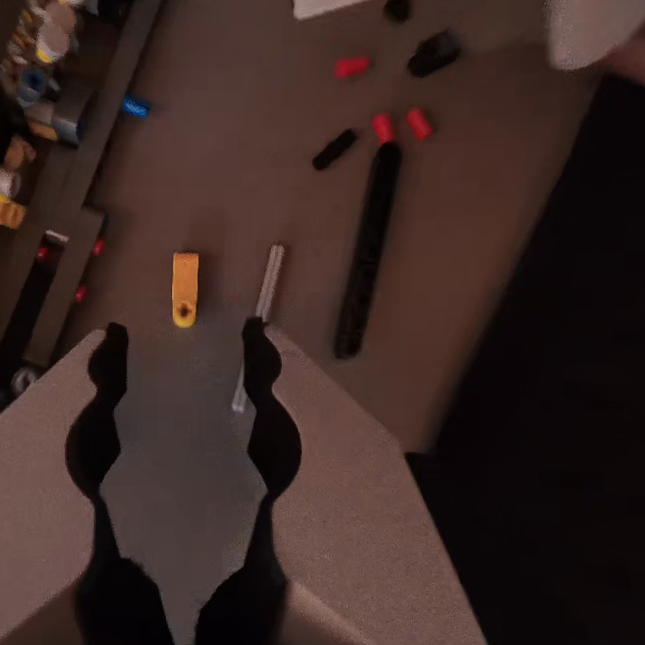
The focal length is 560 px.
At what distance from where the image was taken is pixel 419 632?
0.067m

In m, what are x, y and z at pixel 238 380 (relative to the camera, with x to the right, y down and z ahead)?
(-0.029, 0.019, 0.178)

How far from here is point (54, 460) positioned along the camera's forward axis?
82 mm

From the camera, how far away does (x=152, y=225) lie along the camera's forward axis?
182 millimetres

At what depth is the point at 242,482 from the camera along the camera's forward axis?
0.172 meters

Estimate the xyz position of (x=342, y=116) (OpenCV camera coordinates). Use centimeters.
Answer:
(0.2, -6.7, 20.5)

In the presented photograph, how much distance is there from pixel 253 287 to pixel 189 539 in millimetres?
84

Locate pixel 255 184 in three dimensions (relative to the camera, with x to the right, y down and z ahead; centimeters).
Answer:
(-2.6, -4.5, 19.3)

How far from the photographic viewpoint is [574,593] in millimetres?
166

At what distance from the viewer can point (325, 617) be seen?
66mm

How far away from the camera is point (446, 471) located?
178 mm

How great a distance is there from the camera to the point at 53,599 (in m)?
0.059

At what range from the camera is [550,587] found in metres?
0.165
